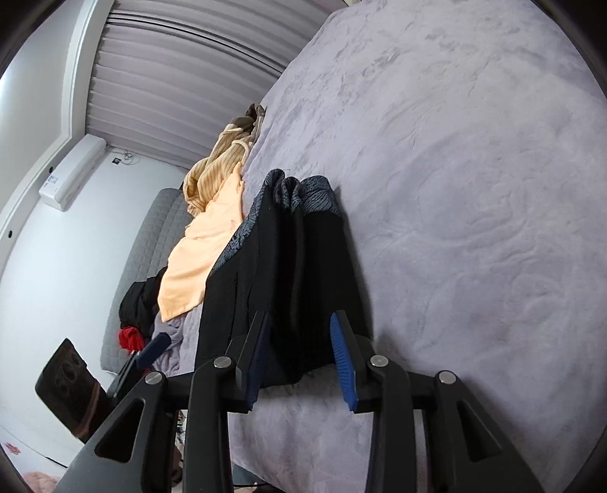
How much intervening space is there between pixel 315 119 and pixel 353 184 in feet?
0.782

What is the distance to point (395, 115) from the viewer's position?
184mm

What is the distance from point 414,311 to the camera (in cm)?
11.8

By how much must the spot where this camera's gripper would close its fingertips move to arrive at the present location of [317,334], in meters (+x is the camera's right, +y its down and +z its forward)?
(0.012, 0.013, 0.017)

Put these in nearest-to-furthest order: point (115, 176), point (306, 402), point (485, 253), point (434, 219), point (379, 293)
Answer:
point (485, 253)
point (434, 219)
point (379, 293)
point (306, 402)
point (115, 176)

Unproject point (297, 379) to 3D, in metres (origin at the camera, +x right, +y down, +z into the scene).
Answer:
(0.000, 0.087, 0.154)

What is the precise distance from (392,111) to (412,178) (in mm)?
105

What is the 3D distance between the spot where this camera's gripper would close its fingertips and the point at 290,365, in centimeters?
4.2

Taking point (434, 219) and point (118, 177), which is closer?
point (434, 219)

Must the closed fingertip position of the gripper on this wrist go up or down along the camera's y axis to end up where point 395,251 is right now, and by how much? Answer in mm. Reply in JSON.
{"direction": "up", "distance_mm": 42}

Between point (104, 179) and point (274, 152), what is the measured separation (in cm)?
224.5

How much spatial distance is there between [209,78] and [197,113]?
371 millimetres

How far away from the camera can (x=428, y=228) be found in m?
0.124

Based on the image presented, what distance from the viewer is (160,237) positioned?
63.27 inches

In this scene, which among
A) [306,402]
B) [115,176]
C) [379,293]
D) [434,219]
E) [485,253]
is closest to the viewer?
[485,253]

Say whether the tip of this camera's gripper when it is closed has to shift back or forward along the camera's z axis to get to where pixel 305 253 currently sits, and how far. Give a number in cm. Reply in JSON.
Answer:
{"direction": "forward", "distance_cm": 4.5}

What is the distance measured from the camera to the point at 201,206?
111.3 cm

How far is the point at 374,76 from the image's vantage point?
23.8 centimetres

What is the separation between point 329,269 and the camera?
0.539ft

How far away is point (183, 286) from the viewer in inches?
32.44

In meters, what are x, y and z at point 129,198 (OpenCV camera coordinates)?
(-1.591, -0.569, 1.737)

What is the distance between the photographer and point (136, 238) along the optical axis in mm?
1542

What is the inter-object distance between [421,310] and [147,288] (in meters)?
1.327

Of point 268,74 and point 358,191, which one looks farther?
point 268,74

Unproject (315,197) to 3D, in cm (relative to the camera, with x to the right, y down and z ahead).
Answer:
(1.6, -5.6, 20.8)

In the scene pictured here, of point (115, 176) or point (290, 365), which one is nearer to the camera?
point (290, 365)

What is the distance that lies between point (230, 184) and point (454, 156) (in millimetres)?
823
